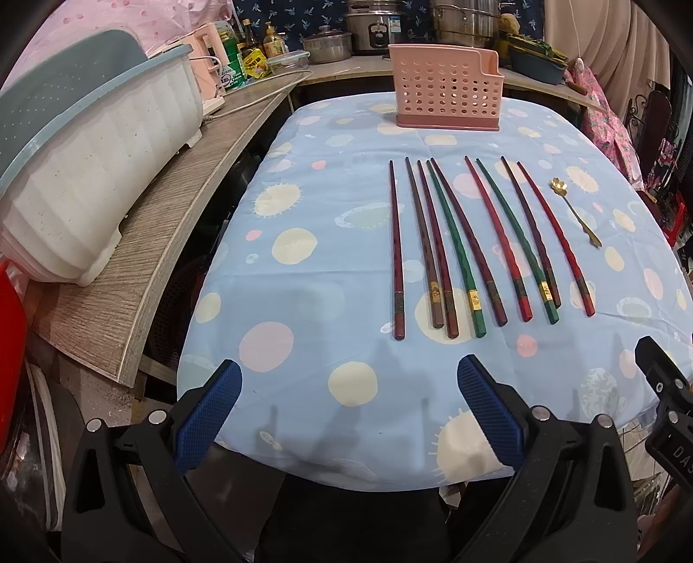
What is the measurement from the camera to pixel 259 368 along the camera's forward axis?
0.200 m

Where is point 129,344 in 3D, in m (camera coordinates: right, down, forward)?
(-0.173, 0.050, 0.155)

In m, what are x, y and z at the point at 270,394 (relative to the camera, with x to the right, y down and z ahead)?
(-0.059, 0.087, 0.186)

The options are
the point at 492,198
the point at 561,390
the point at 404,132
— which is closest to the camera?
the point at 561,390

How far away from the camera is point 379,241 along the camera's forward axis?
25.4cm

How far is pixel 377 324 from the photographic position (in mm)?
208

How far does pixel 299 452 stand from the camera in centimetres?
16.0

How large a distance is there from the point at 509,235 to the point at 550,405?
0.554 feet

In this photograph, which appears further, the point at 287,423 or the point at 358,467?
the point at 287,423

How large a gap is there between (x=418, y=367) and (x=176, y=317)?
20.39 inches

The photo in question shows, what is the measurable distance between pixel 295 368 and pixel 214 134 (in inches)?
16.01

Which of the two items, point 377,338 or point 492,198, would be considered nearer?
point 377,338

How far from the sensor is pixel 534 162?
29.6 centimetres

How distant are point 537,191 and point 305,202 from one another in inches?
11.55

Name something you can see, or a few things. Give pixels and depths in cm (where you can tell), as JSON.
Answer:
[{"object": "blue spotted tablecloth", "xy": [328, 269], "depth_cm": 24.6}, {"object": "wooden counter", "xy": [143, 259], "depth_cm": 20.6}, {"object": "pink perforated utensil holder", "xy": [446, 93], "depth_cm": 32.2}, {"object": "small gold spoon", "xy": [576, 212]}]

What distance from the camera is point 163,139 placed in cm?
26.3

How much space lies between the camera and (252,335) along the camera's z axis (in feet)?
0.716

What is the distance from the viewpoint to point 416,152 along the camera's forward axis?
33.4 cm
